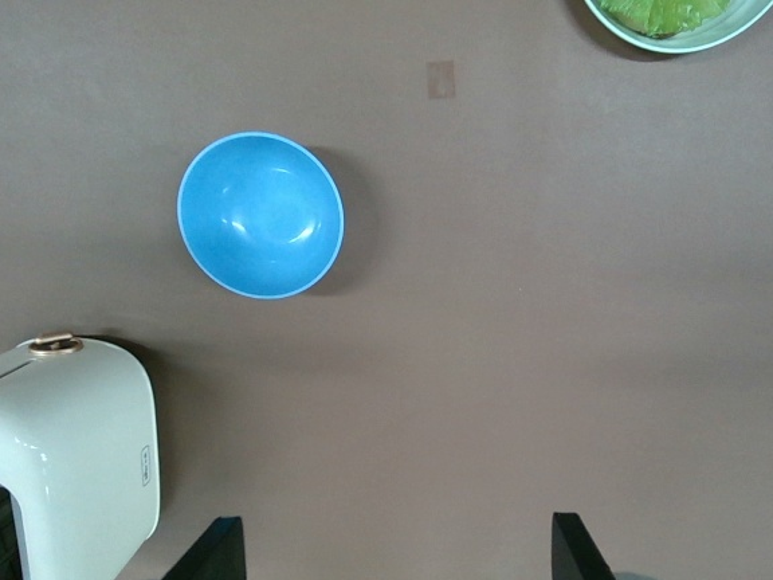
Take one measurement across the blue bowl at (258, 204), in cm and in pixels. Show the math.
Real size ≈ 13.6 cm
Opposite edges: (260, 132), (260, 298)
Size in the image = 298 − 132 = 166 px
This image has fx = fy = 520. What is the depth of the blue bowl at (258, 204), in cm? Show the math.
Depth = focal length × real size ÷ size in the image = 520 × 13.6 ÷ 166 = 42.6 cm
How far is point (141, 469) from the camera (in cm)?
49.6
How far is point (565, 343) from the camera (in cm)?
52.2
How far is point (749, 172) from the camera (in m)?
0.479
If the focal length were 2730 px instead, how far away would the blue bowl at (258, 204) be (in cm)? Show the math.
Depth = focal length × real size ÷ size in the image = 2730 × 13.6 ÷ 166 = 223.7 cm
